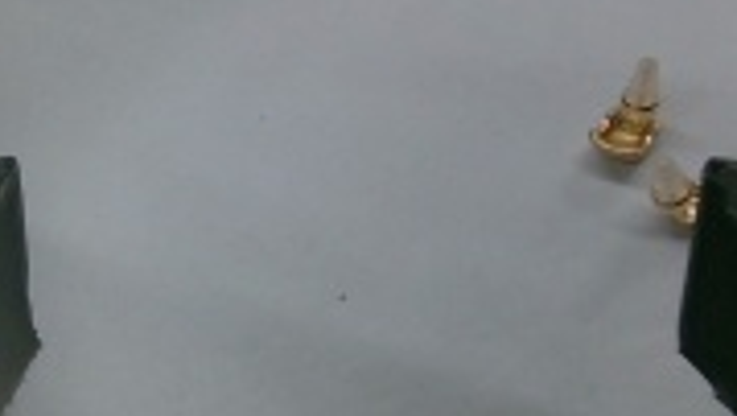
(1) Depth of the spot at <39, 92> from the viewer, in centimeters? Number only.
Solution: 19.4
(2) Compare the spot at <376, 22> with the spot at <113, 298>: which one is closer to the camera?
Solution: spot at <113, 298>
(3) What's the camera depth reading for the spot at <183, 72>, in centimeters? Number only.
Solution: 19.1
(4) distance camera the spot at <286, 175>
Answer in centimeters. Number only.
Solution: 17.2
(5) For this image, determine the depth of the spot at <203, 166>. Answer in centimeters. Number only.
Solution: 17.6
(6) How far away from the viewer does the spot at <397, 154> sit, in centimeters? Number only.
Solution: 17.1
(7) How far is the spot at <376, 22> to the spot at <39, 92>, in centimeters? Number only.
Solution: 7.7
